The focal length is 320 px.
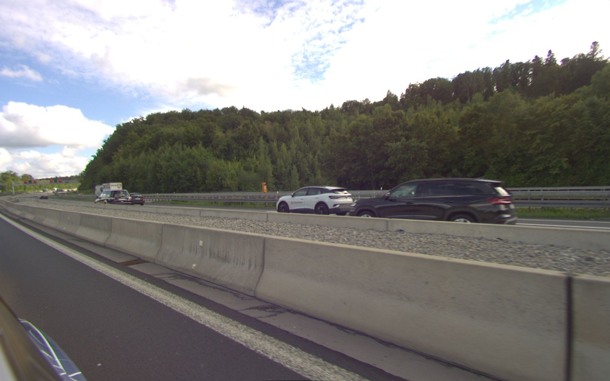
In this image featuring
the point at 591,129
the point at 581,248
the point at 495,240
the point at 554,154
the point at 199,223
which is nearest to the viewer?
the point at 581,248

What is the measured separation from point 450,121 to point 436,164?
662 centimetres

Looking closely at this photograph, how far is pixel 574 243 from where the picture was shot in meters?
4.20

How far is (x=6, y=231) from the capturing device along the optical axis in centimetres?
1403

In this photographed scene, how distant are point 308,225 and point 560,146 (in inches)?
1678

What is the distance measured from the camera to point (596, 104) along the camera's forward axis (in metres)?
35.6

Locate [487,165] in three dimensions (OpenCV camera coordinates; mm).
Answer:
(27005, -3340, 45732)

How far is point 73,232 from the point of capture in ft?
38.8

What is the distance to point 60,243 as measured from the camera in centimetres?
1014

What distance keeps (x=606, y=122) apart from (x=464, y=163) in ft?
51.3

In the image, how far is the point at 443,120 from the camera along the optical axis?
151ft

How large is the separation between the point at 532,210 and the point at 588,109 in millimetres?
39683

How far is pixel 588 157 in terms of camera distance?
115 feet

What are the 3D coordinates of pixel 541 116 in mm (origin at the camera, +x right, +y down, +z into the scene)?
(28913, -8434, 37920)

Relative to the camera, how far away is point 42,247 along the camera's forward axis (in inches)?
370

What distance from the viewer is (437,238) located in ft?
16.1

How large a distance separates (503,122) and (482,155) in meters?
5.24

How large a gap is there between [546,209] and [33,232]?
17907 mm

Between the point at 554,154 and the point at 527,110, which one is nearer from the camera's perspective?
the point at 554,154

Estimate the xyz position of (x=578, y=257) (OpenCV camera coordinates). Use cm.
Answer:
(314, 74, 357)

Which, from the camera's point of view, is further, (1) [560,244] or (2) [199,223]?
(2) [199,223]

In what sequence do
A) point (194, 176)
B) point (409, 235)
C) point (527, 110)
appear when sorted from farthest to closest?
point (194, 176)
point (527, 110)
point (409, 235)

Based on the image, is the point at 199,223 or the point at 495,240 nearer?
the point at 495,240
